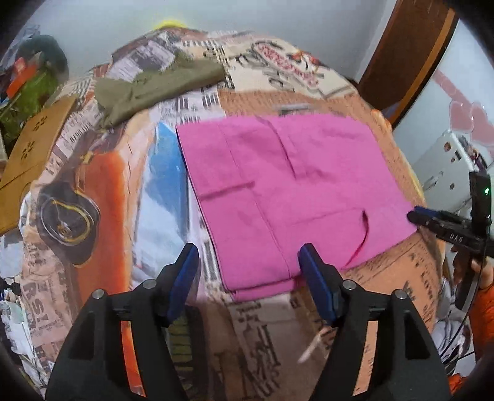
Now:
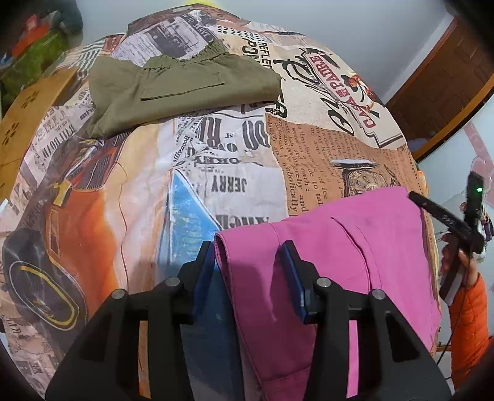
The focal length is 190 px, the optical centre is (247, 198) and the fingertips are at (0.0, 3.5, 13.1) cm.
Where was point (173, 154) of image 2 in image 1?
[159, 118]
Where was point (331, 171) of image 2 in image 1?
[270, 113]
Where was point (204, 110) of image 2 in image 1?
[177, 96]
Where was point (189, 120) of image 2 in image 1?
[167, 102]
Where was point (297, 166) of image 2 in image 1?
[243, 113]
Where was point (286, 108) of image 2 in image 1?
[234, 83]
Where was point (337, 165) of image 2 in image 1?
[276, 110]
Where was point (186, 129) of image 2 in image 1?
[166, 106]
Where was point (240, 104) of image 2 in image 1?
[200, 87]
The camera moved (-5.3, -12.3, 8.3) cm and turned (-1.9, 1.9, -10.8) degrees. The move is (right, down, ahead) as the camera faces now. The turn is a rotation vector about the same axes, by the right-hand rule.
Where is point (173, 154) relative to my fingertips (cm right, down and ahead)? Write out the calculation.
Same point in image 1: (159, 118)
Lens distortion: too large to triangulate
Depth by eye ≈ 18.3 cm
Right of the camera ≈ -7.8 cm
Down from the camera ≈ -4.6 cm
Offset = (right, down, depth) - fingertips = (-7.8, -4.6, 18.3) - (0.0, 3.5, 13.1) = (-7.8, -8.1, 5.2) cm
Between the fingers? no
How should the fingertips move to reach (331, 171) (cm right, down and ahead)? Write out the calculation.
Same point in image 1: (270, 113)
Lens distortion: too large to triangulate
Depth by eye ≈ 23.2 cm
Right of the camera ≈ 11.0 cm
Down from the camera ≈ -3.6 cm
Offset = (right, down, depth) - fingertips = (11.0, -3.6, 23.2) - (0.0, 3.5, 13.1) = (11.0, -7.1, 10.1) cm
Between the fingers? no
